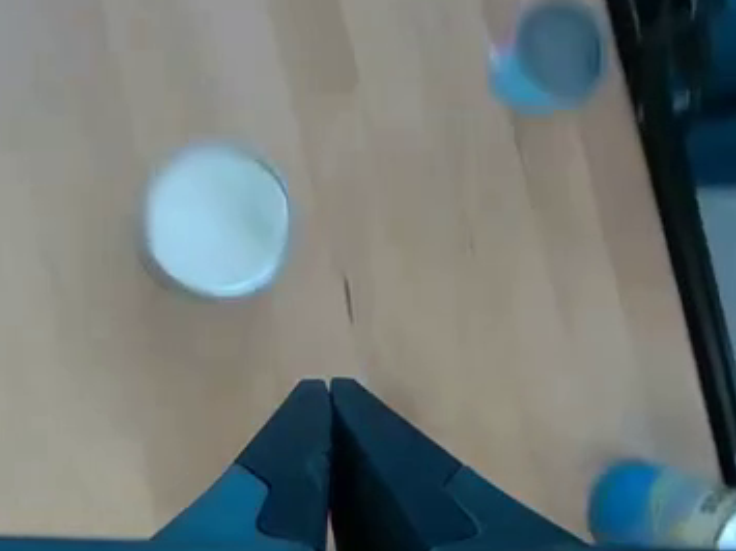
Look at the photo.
1. For the log: distance between pixel <256, 516> and the white-topped can seen at <216, 222>? No need to be exact.
approx 25 cm
2. Give the depth of the white-topped can seen at <216, 222> relative to the camera. No need to be exact.
30 cm from the camera.
3. Tell me the distance between pixel <542, 201> and pixel <432, 462>. No need to be exact.
I get 41 cm.
4. Which one is deeper in the image, pixel <542, 201> or pixel <256, 516>?
Probably pixel <542, 201>.
